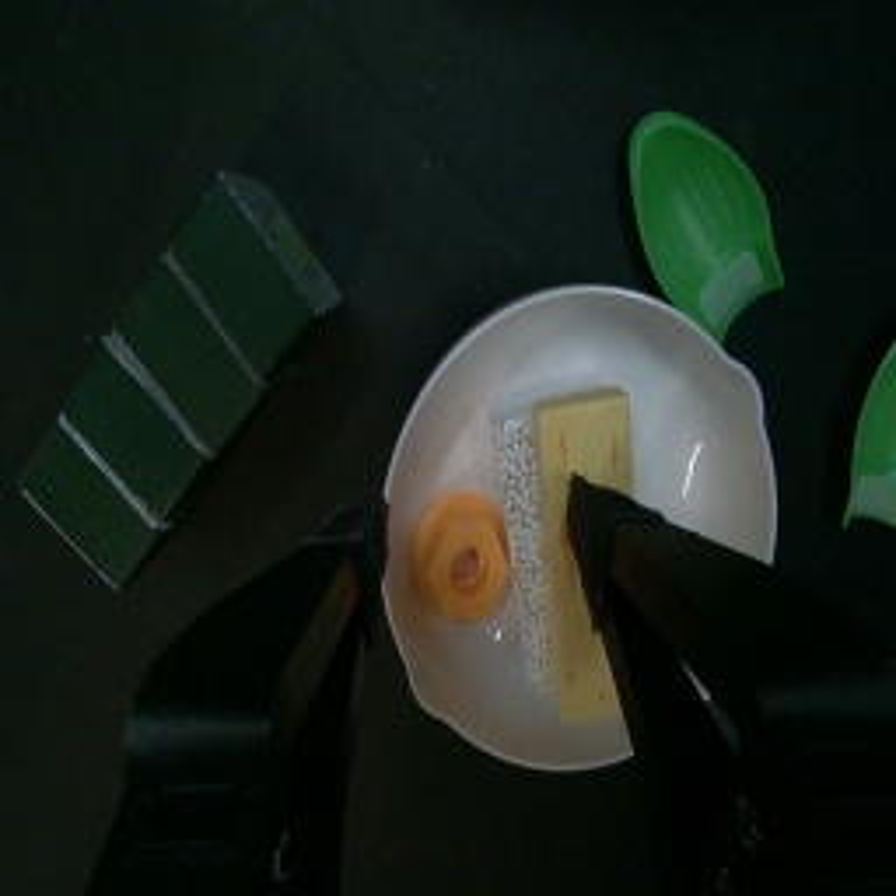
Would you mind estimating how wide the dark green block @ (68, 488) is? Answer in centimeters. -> ~1.9 cm
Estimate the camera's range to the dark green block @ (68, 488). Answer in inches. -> ~6.1 in
